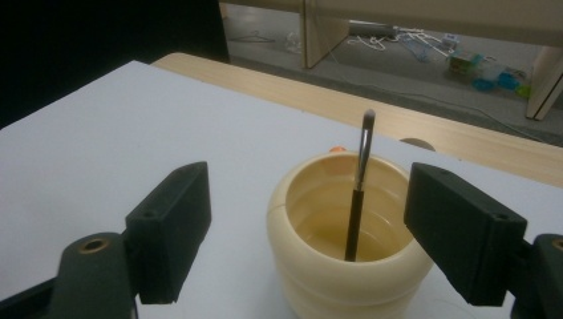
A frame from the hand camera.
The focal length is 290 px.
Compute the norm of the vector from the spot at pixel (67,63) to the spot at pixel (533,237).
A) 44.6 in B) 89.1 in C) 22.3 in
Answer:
A)
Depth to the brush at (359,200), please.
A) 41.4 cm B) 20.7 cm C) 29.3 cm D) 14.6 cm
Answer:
B)
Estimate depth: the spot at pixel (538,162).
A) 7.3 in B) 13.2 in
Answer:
B)
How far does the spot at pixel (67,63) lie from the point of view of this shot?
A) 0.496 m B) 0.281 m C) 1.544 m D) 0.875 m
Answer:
D)
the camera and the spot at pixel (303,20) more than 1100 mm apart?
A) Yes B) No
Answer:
A)
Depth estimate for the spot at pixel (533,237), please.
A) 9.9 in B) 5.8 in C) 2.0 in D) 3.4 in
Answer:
A)
